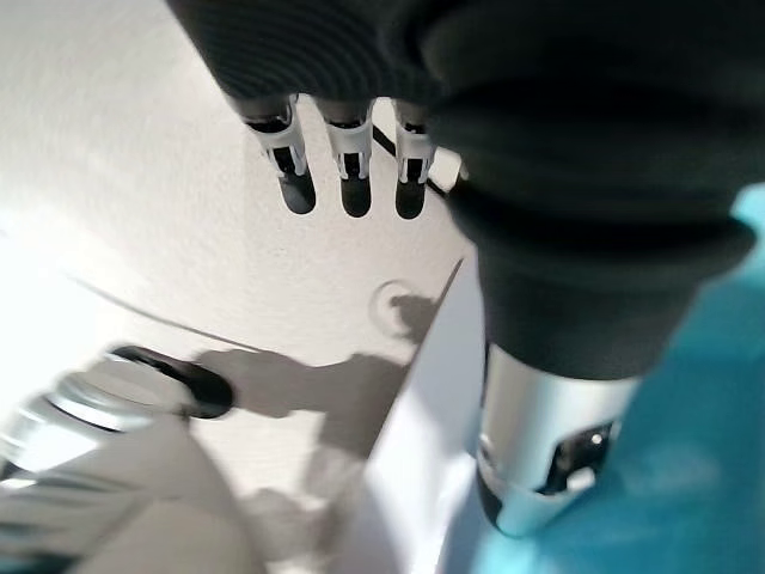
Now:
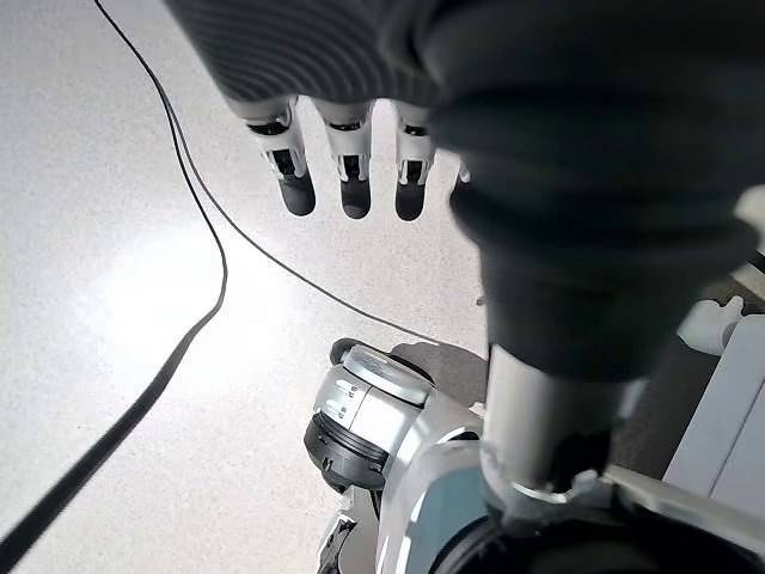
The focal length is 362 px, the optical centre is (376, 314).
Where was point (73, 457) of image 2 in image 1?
out of view
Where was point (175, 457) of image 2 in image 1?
out of view
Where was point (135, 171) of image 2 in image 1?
out of view
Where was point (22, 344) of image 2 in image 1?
out of view
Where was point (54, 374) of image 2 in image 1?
out of view
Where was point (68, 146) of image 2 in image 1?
out of view
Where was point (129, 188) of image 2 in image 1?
out of view
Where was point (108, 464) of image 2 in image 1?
out of view
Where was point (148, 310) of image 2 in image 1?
out of view
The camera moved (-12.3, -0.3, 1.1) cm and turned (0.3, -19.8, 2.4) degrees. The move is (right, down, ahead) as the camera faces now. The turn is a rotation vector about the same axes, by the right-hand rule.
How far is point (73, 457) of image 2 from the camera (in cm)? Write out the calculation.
Match in image 1: out of view, so can't triangulate
Estimated depth ≈ 57.9 cm
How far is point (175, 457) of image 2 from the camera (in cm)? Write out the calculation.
Match in image 1: out of view, so can't triangulate
Estimated depth ≈ 59.1 cm
